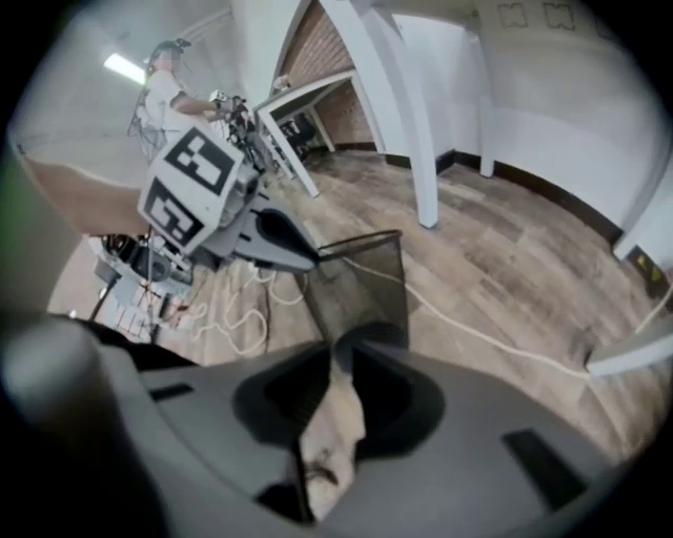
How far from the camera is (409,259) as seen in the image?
0.537m

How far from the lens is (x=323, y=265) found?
200 mm

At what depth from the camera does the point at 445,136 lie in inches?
24.00

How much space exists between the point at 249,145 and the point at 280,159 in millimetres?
916

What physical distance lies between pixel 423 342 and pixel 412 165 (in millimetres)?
521

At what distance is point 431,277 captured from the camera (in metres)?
0.462

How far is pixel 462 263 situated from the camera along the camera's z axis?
1.433 ft

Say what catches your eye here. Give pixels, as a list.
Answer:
- basket [366,274]

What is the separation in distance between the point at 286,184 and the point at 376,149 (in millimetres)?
1270

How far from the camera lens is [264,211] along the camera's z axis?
17.0cm

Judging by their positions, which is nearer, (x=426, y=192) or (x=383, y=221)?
(x=426, y=192)

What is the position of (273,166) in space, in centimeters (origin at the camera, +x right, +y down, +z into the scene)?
(-123.8, -183.0, 250.4)

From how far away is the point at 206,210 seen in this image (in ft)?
0.285

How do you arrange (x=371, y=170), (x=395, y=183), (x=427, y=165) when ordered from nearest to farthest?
(x=427, y=165) → (x=395, y=183) → (x=371, y=170)

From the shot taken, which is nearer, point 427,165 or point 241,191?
point 241,191

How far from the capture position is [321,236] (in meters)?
0.844

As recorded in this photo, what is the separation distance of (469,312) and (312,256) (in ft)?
1.461

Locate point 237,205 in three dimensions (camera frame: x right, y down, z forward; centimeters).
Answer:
(-10.0, -5.8, 13.0)
